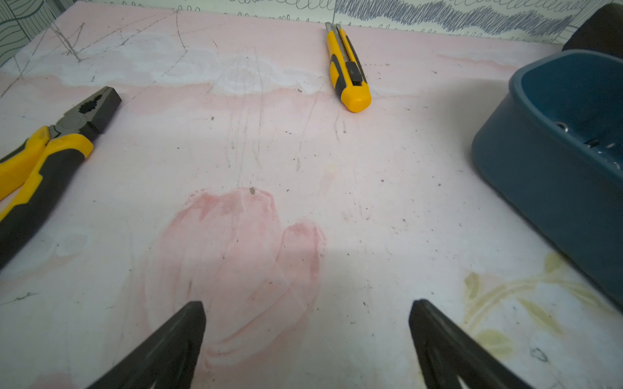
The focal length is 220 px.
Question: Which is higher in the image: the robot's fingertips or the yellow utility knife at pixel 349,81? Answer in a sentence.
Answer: The yellow utility knife at pixel 349,81 is higher in the image.

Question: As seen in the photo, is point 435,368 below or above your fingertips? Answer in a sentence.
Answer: In the photo, point 435,368 is below the fingertips.

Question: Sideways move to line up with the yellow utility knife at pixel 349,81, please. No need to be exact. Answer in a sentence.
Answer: Measured left/right from the fingertips, the yellow utility knife at pixel 349,81 sits 43 mm to the right.

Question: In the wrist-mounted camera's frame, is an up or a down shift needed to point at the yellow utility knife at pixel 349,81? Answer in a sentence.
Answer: In this camera frame, the fingers aim at the yellow utility knife at pixel 349,81 once they move up.

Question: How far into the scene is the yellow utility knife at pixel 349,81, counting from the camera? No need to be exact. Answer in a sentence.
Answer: In camera coordinates, the yellow utility knife at pixel 349,81 has a depth of 225 mm.

